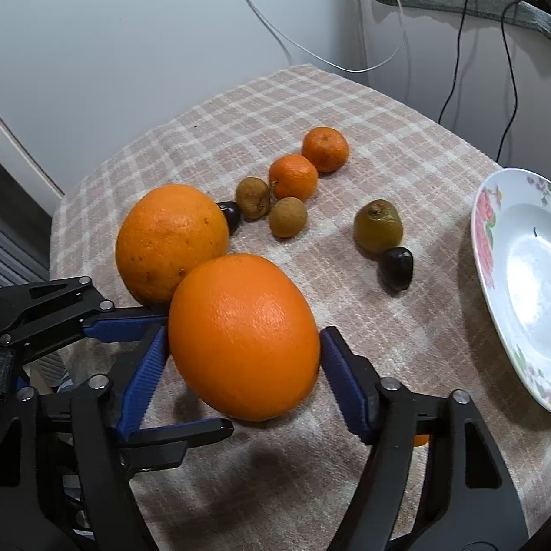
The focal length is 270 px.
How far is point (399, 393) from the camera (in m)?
0.066
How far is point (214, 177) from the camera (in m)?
0.236
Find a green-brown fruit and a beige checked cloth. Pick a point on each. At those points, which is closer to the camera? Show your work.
Green-brown fruit: at (288, 214), depth ≈ 16.7 cm
Beige checked cloth: at (277, 487), depth ≈ 9.8 cm
Comparison: 9.8 < 16.7
Closer to the camera: beige checked cloth
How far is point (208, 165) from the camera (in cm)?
24.7
